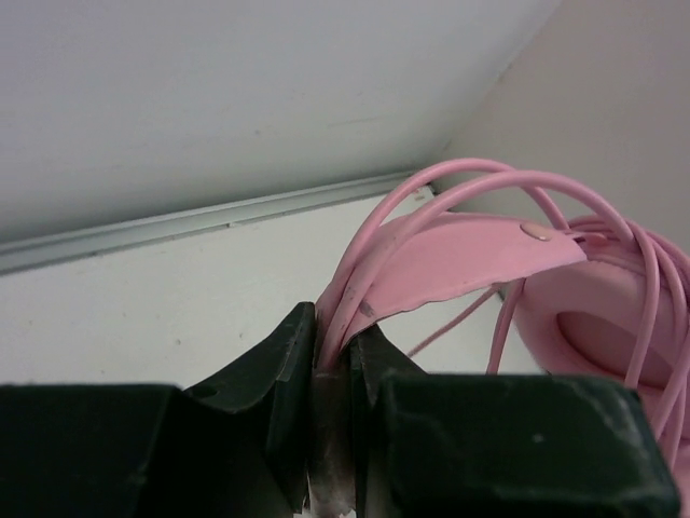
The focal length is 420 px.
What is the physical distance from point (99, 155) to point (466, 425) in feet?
2.100

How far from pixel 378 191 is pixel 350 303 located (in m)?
0.832

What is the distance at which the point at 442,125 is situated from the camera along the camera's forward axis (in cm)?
91.0

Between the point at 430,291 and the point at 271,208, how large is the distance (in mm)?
696

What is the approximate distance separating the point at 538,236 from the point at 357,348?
77mm

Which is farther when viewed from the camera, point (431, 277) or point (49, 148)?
point (49, 148)

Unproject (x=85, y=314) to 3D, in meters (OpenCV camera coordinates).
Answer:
(-0.358, 0.068, 0.569)

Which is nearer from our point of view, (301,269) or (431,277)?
(431,277)

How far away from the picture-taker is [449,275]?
0.128m

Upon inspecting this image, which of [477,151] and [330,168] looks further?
[477,151]

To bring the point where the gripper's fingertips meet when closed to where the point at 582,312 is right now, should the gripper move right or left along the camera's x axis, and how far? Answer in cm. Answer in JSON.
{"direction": "right", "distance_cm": 11.2}

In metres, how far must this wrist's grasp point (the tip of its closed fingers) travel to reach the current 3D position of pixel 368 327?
0.037

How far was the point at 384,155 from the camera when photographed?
90.5 centimetres

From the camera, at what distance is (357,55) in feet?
2.012

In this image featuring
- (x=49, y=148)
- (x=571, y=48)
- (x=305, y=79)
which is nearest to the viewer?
(x=49, y=148)

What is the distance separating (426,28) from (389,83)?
0.339 feet

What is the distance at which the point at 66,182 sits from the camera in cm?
56.5

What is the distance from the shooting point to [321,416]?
0.370 ft

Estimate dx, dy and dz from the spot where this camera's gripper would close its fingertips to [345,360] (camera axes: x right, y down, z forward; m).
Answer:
(0.005, 0.010, -0.035)

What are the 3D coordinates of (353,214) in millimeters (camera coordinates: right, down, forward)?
(10, -102, 854)

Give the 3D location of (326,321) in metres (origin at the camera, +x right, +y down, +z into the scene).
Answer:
(-0.006, 0.016, 0.123)

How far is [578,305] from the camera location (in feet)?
0.613

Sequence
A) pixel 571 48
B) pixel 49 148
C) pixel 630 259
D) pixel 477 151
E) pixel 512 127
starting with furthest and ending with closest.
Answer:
pixel 477 151 > pixel 512 127 > pixel 571 48 > pixel 49 148 > pixel 630 259

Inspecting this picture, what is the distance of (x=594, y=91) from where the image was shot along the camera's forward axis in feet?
2.329

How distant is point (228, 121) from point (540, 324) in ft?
1.771

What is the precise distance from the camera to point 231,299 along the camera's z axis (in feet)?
2.174

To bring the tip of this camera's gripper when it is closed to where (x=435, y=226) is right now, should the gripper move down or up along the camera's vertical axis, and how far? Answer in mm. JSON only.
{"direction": "up", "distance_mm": 29}
